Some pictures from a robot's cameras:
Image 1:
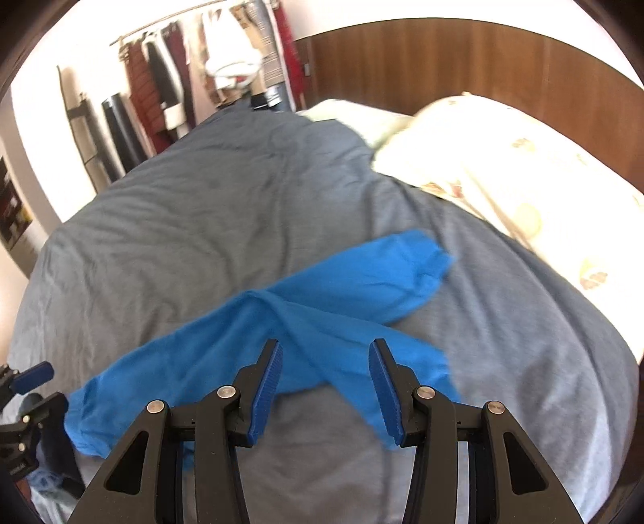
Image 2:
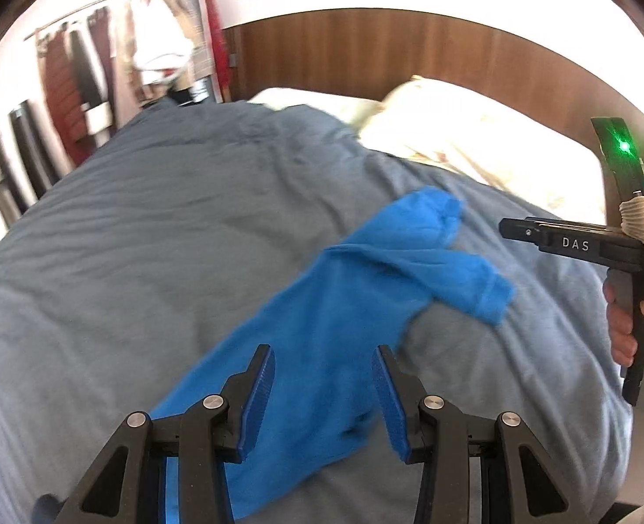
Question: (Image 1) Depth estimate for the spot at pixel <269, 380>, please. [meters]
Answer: 0.080 m

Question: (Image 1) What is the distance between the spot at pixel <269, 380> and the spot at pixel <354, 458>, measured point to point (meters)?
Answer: 0.187 m

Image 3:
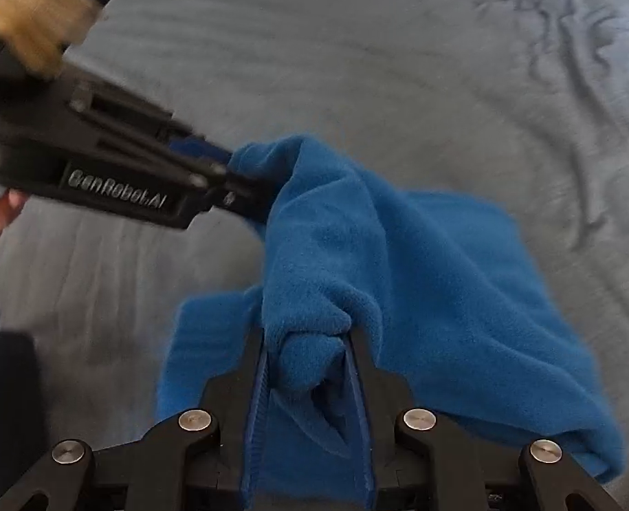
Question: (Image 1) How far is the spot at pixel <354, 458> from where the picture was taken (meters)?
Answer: 0.194 m

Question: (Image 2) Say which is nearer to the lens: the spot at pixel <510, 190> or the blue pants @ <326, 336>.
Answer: the blue pants @ <326, 336>

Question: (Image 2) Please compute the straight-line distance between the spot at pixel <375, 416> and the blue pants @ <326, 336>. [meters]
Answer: 0.106 m

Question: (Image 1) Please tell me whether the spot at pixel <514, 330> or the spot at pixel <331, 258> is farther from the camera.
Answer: the spot at pixel <331, 258>

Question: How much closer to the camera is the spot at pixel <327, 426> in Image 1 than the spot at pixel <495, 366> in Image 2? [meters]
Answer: 0.044 m

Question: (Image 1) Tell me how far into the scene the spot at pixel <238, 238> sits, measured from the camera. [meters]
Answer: 0.426 m

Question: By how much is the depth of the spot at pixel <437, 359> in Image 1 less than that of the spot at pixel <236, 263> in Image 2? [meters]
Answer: 0.166 m

